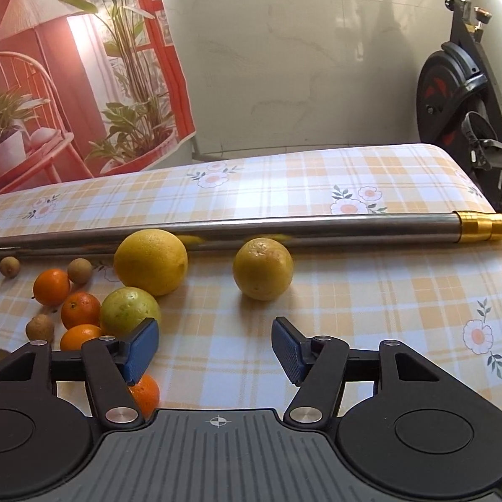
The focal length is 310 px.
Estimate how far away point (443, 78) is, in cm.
71.5
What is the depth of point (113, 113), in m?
0.912
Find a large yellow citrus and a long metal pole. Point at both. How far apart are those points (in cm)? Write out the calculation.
Large yellow citrus: at (150, 260), depth ~ 24.0 cm
Long metal pole: at (465, 226), depth ~ 21.5 cm
Gap in the image plane ~ 27.6 cm
Depth gap = 24.0 - 21.5 = 2.5 cm
Straight-line distance = sqrt(gap in the image plane**2 + depth gap**2) = sqrt(27.6**2 + 2.5**2) = 27.7 cm
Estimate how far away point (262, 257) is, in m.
0.221
